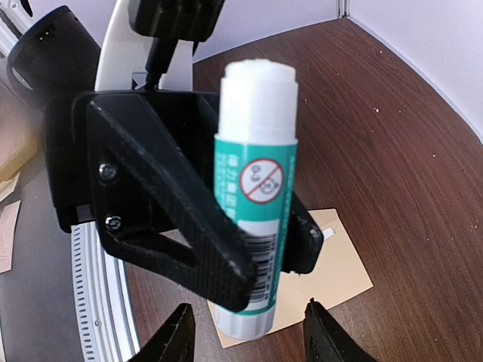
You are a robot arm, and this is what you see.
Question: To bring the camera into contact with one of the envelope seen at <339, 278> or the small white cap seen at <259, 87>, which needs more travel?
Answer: the envelope

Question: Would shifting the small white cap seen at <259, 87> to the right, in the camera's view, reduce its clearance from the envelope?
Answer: yes

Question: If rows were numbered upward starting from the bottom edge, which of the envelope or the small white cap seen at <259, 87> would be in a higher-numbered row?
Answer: the small white cap

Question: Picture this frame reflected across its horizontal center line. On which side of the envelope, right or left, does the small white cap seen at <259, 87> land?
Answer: left

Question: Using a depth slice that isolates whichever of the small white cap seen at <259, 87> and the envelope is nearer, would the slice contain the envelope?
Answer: no

